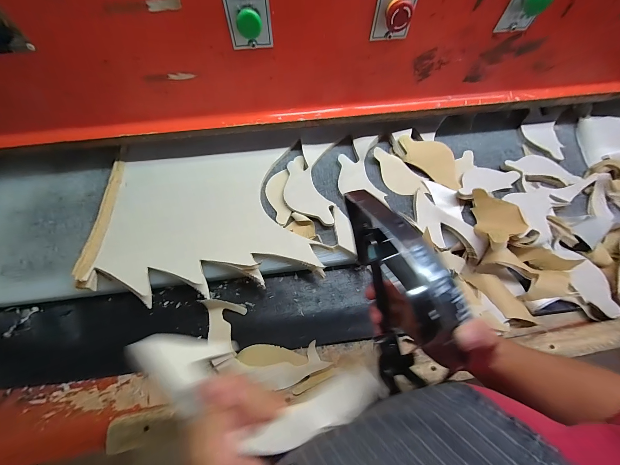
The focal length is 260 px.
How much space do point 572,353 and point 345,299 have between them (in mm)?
362

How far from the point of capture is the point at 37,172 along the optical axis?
54.2 cm

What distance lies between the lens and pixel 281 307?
486 millimetres

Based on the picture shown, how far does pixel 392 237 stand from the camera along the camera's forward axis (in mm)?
259

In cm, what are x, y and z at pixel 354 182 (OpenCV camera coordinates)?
(9.2, -10.5, 54.7)

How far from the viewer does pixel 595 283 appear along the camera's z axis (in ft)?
1.561

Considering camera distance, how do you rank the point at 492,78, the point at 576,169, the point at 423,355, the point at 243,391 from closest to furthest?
the point at 243,391, the point at 423,355, the point at 492,78, the point at 576,169

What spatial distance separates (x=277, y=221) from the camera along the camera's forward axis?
511mm

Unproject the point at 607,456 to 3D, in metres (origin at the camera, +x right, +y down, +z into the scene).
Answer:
(0.184, 0.138, 0.161)

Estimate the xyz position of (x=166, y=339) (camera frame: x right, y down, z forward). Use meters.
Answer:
(-0.138, 0.103, 0.249)

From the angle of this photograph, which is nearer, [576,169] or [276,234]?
[276,234]

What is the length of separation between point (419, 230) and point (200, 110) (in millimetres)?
489

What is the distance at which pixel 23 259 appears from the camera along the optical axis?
47.2cm

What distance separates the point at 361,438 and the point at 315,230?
1.136 feet

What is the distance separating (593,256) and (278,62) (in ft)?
2.246

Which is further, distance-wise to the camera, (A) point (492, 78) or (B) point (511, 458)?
(A) point (492, 78)

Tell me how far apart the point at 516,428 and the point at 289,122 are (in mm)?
521

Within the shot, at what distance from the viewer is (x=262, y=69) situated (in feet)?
1.430

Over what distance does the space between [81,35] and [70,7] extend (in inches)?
1.40

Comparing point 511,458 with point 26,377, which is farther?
point 26,377

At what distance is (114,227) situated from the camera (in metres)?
0.480

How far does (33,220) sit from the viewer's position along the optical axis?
501mm

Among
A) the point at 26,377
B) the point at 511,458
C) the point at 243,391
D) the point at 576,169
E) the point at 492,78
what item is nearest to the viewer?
the point at 511,458
